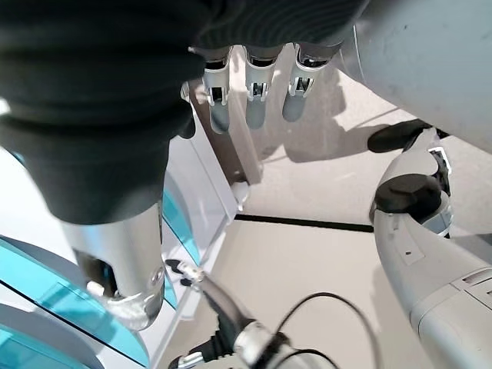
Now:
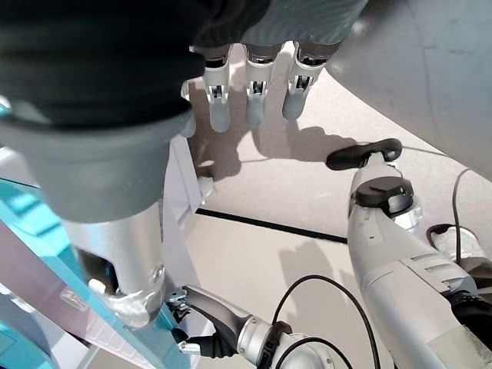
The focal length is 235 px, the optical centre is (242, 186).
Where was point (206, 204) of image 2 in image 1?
[244, 210]
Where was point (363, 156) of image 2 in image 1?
[411, 134]
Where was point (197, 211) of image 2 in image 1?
[235, 218]
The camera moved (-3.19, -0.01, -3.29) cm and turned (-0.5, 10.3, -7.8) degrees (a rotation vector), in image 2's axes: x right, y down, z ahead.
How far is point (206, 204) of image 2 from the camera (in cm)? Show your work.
In image 1: (244, 210)
Lens distortion: small
With the camera's turn undone = (244, 210) rotated by (0.5, -10.3, 7.8) degrees = (198, 205)
Shift in x = 198 − 206 = -8 px, too small to triangulate
Estimated depth ≈ 112.9 cm
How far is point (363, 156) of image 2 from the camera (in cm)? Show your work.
In image 1: (411, 134)
Lens distortion: small
With the camera's turn undone = (411, 134) rotated by (0.5, -10.3, 7.8) degrees = (359, 156)
Shift in x = 359 − 363 = -4 px, too small to triangulate
Estimated depth ≈ 72.8 cm
